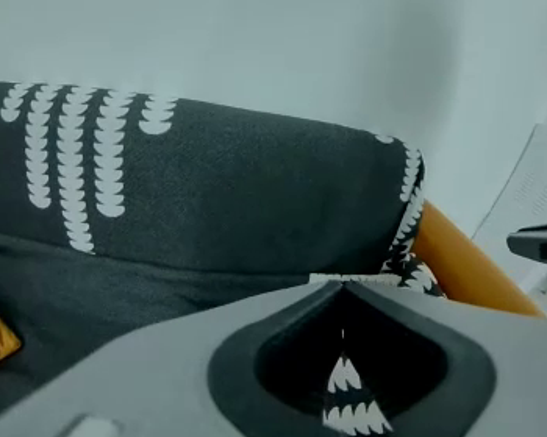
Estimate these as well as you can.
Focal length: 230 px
(1) Depth-wise, the spot at pixel (427, 47) or the spot at pixel (514, 117): which comes first?
Solution: the spot at pixel (427, 47)
(2) The spot at pixel (202, 92) is how far from the camera?
Solution: 13.4 inches
(3) camera to the spot at pixel (191, 277) distance pls
Solution: 15.7 inches
(4) Camera distance of the spot at pixel (318, 88)?
Solution: 13.8 inches
